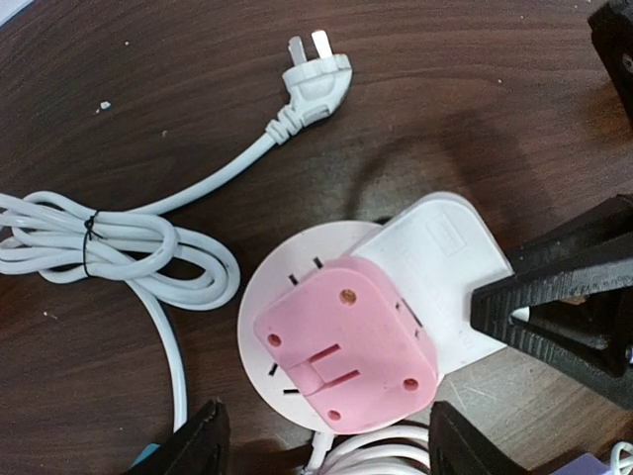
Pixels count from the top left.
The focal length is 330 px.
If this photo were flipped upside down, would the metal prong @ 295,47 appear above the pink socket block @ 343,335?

no

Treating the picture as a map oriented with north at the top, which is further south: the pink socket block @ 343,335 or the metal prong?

the pink socket block

